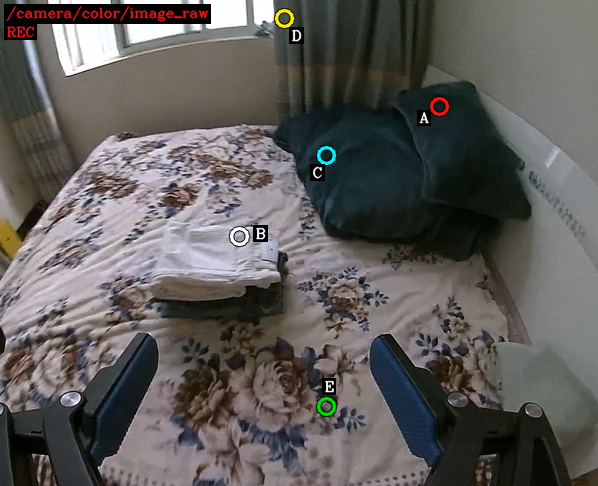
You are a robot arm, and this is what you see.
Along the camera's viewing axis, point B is seventy-six centimetres out.
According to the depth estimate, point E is sixty centimetres from the camera.
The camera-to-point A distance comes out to one hundred one centimetres.
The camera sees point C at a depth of one hundred ten centimetres.
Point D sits one hundred twenty-nine centimetres from the camera.
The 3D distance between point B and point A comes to ninety-three centimetres.
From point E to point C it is eighty-six centimetres.
